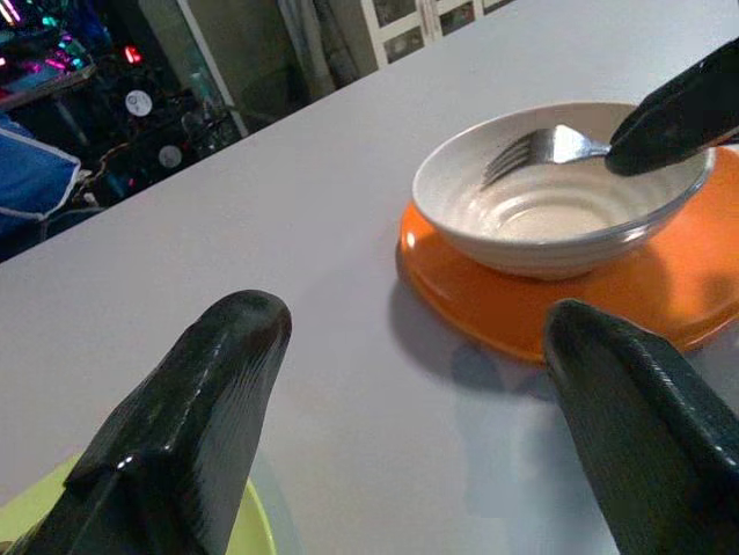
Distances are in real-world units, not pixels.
Question: The spot at (49, 58) and the spot at (586, 451): distance? Roughly is fine.
Answer: They're about 126cm apart.

Question: Compute the norm of the vector from the spot at (393, 218) to the spot at (301, 527). Roughly is fine.
Answer: It comes to 24cm.

Question: How far is the spot at (586, 451) from where the picture was taken? Roughly is fine.
Answer: Approximately 9cm.

Question: please estimate depth for the spot at (387, 408)
Roughly is fine.
Answer: About 24cm.

Question: In the actual world, the spot at (664, 111) is how far from the spot at (387, 408)? Roughly is fine.
Answer: I'd say 18cm.

